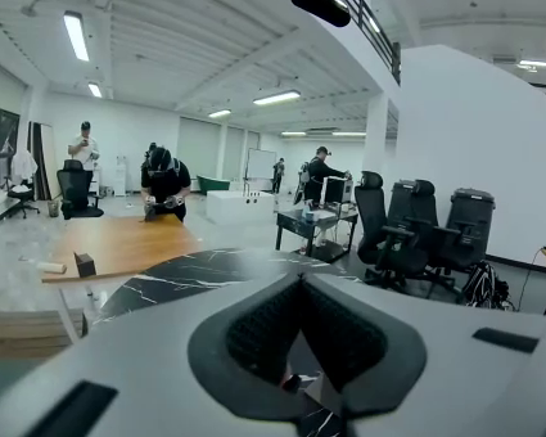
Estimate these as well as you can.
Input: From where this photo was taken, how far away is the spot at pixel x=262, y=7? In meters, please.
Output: Roughly 1.219 meters.
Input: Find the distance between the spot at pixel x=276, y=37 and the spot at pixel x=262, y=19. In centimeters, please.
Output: My estimate is 37.2 centimeters.
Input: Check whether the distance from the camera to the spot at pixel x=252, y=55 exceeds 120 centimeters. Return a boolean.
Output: True
